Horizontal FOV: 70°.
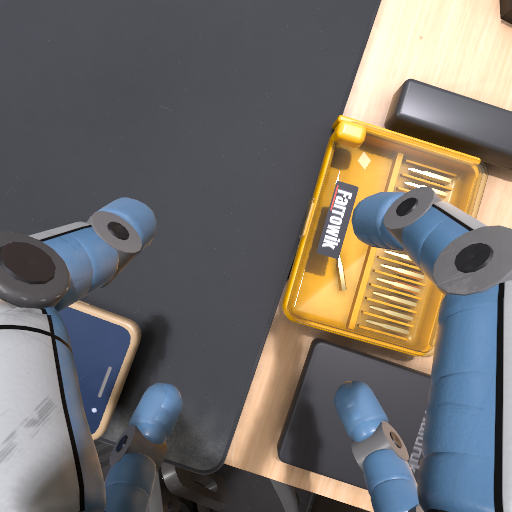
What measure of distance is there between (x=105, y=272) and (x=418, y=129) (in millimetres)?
210

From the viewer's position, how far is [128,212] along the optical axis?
95 mm

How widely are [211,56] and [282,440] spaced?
24.4 cm

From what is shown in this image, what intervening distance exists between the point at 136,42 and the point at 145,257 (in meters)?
0.137

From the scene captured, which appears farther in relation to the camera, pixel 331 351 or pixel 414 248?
pixel 331 351

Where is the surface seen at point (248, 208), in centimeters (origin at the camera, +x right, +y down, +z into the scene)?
(-0.5, -3.0, 23.3)

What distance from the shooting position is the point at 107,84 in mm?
232

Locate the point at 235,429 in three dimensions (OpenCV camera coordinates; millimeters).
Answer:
(-13, 110, 232)

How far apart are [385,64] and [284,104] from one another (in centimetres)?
7.2

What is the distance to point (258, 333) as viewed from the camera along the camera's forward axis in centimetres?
23.2

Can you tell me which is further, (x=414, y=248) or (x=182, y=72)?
(x=182, y=72)

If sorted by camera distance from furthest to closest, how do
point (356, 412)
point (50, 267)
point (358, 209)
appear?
point (356, 412) → point (358, 209) → point (50, 267)

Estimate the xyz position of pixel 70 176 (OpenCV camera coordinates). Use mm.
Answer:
(-117, -50, 231)

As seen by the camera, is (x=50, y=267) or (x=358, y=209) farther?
(x=358, y=209)

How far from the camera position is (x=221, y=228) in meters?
0.232

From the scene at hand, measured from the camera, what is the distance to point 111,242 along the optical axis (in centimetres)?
8.2

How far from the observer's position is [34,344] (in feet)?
0.166

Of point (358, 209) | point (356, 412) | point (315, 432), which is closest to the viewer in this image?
point (358, 209)

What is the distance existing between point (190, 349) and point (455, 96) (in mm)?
222

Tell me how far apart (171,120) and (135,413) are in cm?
17.5

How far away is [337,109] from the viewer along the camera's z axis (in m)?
0.234

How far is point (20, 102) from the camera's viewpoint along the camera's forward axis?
231 mm

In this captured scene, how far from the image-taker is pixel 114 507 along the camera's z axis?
0.339 ft
